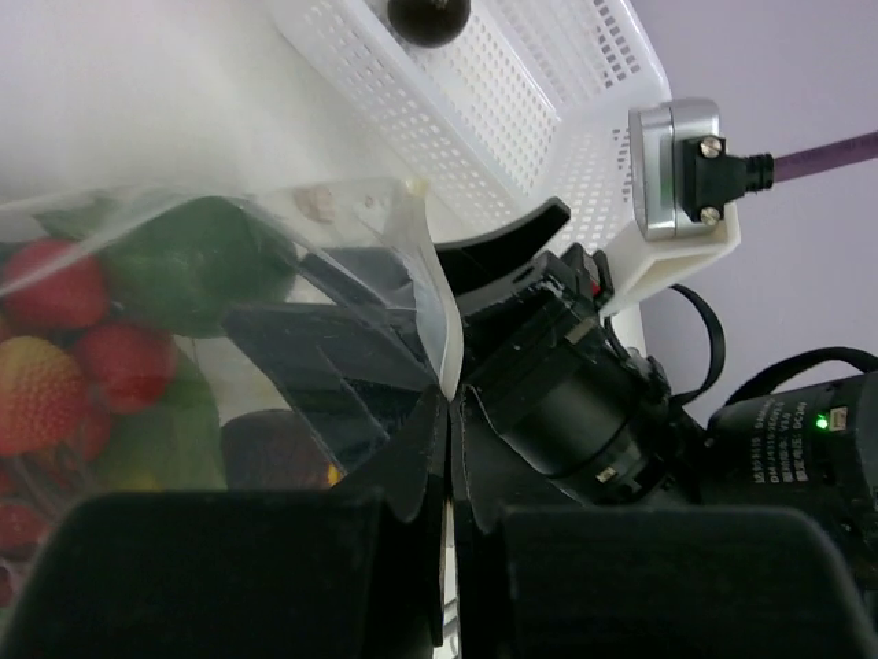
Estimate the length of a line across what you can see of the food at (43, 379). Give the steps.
Real size ≈ 4.7 cm
Edge pixels: (43, 339), (43, 446)
Size in pixels = 446 − 339 = 107 px
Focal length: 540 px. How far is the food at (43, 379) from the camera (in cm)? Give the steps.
Depth = focal length × real size / size in pixels = 540 × 4.7 / 107 = 23.7 cm
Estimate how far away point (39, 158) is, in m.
0.267
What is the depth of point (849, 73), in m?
0.510
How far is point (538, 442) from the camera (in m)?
0.191
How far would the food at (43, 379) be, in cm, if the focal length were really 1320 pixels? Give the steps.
Depth = focal length × real size / size in pixels = 1320 × 4.7 / 107 = 58.0 cm
